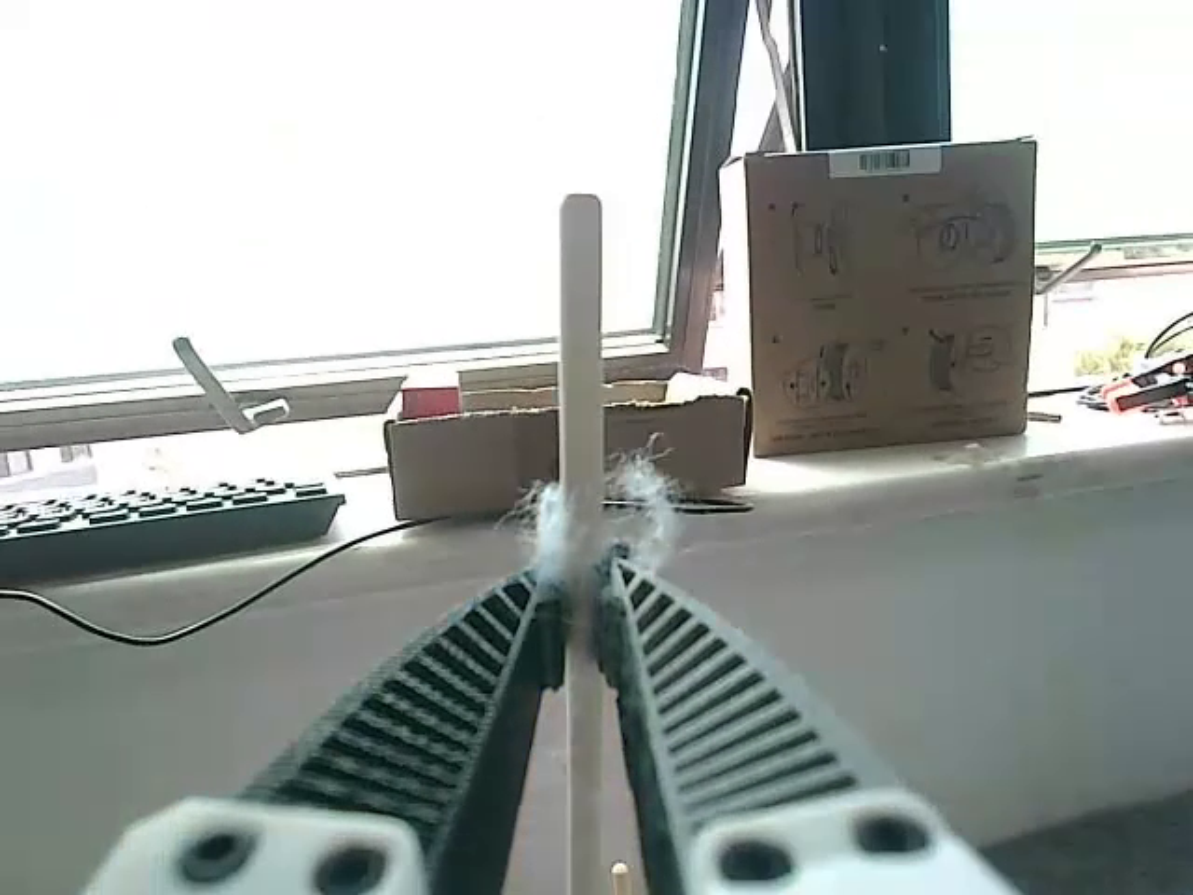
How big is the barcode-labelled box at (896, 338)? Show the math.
True size ≈ 18.5 cm
Edges: (889, 146), (900, 444)
Size in pixels = sqrt((900 - 889)^2 + (444 - 146)^2) = 298 px
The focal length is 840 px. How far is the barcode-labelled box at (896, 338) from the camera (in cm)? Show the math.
Distance = focal length * true size / size in pixels = 840 * 18.5 / 298 = 52.1 cm
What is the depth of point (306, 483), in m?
0.434
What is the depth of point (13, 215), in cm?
65.6
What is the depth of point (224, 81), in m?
0.655
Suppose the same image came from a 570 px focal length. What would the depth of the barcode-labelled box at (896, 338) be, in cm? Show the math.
Distance = focal length * true size / size in pixels = 570 * 18.5 / 298 = 35.4 cm
